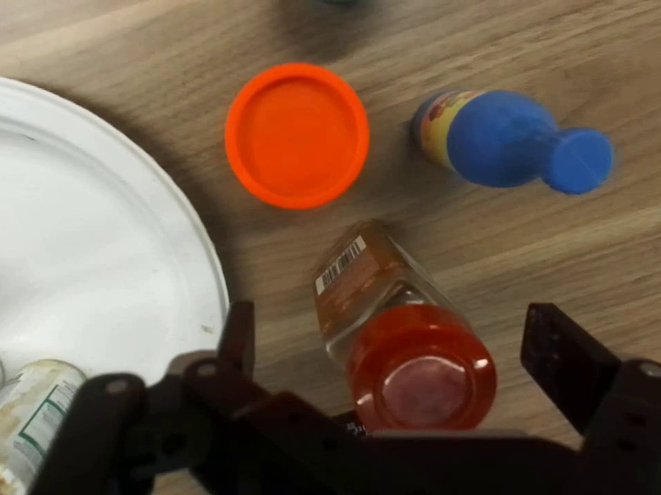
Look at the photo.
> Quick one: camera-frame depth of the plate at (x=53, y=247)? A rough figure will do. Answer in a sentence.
The plate at (x=53, y=247) is at a depth of 23 centimetres.
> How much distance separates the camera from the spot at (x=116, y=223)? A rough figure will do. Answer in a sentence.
The range from the camera to the spot at (x=116, y=223) is 23 centimetres.
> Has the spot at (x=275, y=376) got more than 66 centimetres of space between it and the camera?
no
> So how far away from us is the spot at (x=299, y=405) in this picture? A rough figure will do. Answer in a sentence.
Measured from the camera, the spot at (x=299, y=405) is 9 centimetres away.
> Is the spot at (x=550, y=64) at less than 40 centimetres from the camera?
yes
